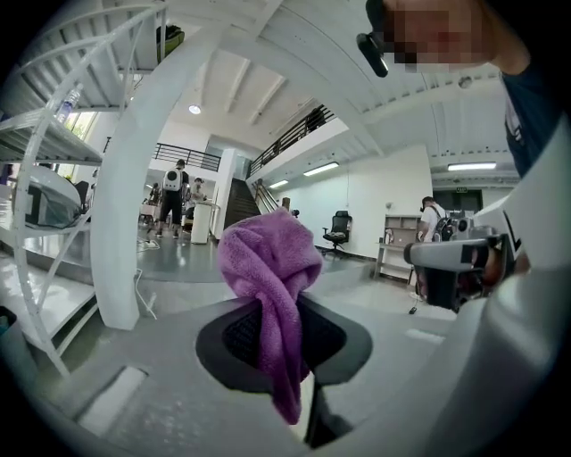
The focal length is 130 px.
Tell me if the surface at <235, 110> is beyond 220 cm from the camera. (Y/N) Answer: Y
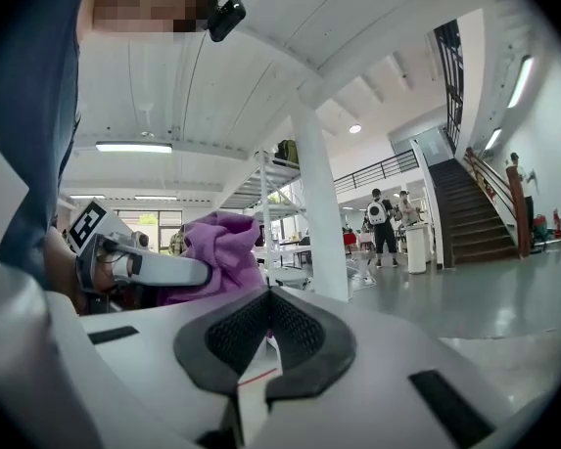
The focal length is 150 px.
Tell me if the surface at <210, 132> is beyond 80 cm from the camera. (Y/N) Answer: Y
